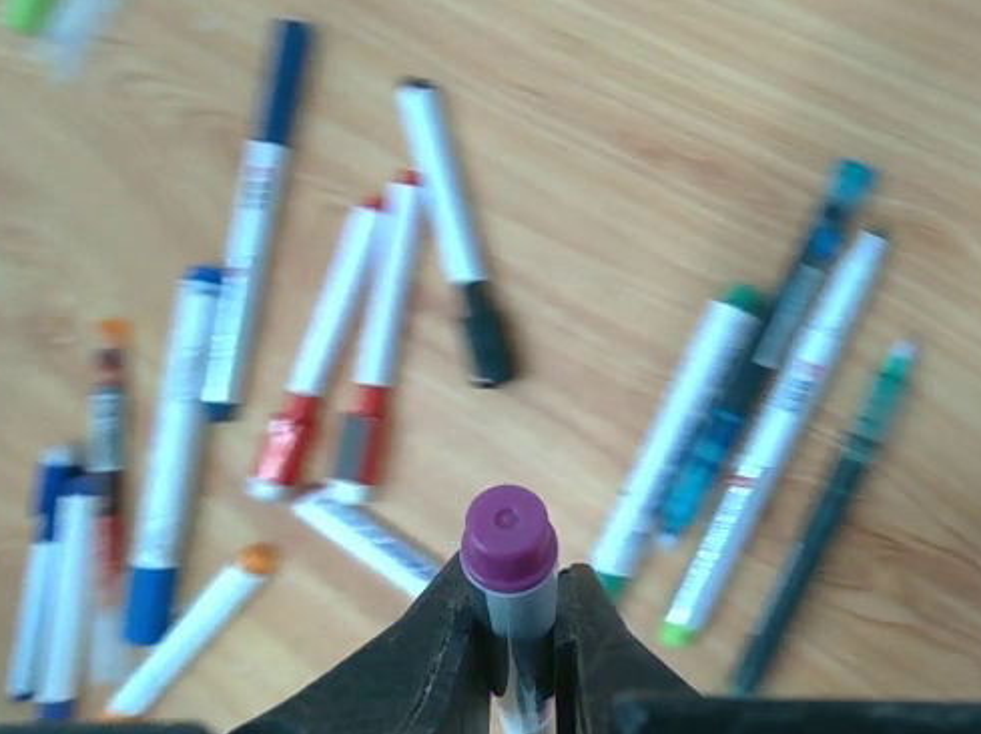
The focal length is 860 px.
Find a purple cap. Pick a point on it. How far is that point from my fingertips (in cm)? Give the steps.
Where the fingertips would meet: at (524, 576), depth: about 14.9 cm
Purple cap: at (506, 536), depth: about 10.4 cm
Forward = object depth - fingertip depth = 10.4 - 14.9 = -4.5 cm
Right of the fingertips: about 0.0 cm
Down from the fingertips: about -1.0 cm
Total distance = sqrt(forward^2 + right^2 + down^2) = sqrt((-4.5)^2 + 0.0^2 + (-1.0)^2) = 4.6 cm
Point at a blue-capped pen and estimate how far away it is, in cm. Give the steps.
Location: (57, 468)
Edge pixels: (23, 698), (61, 446)
Size in pixels = sqrt((61 - 23)^2 + (698 - 446)^2) = 255 px
Real size: about 10.8 cm
Distance = focal length * real size / size in pixels = 860 * 10.8 / 255 = 36.4 cm
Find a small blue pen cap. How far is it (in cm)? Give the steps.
Location: (151, 578)
Edge pixels: (145, 644), (155, 568)
Size in pixels = sqrt((155 - 145)^2 + (644 - 568)^2) = 77 px
Real size: about 2.9 cm
Distance = focal length * real size / size in pixels = 860 * 2.9 / 77 = 32.4 cm
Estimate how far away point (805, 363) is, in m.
0.237
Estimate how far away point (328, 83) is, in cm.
29.8
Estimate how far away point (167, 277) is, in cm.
32.7
